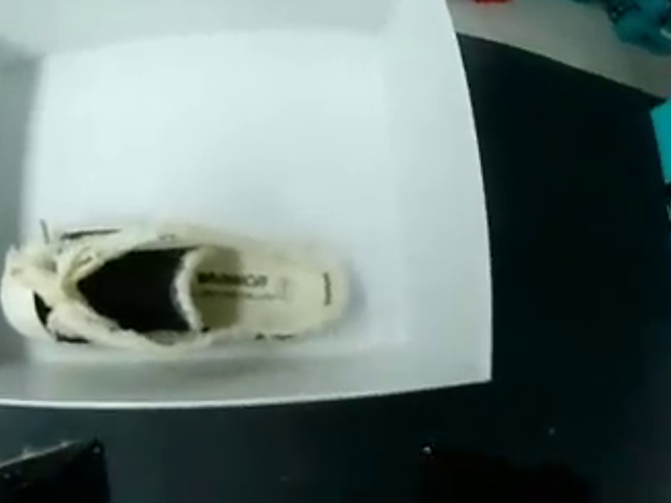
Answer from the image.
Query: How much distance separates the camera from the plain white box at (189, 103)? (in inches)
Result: 13.3
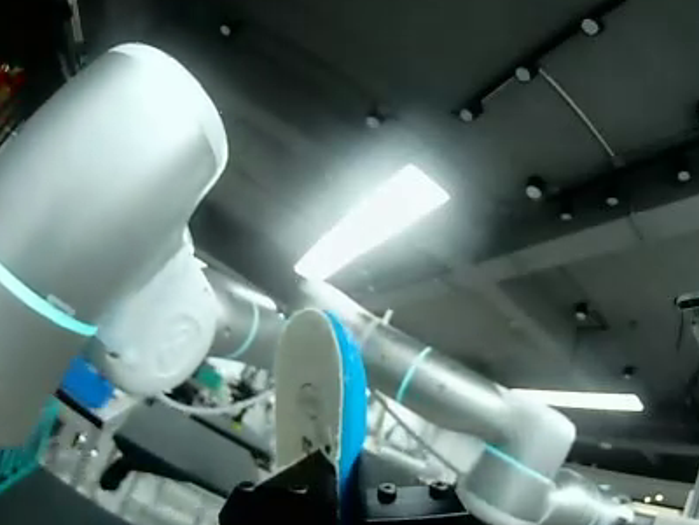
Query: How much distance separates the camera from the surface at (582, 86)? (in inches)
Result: 53.9
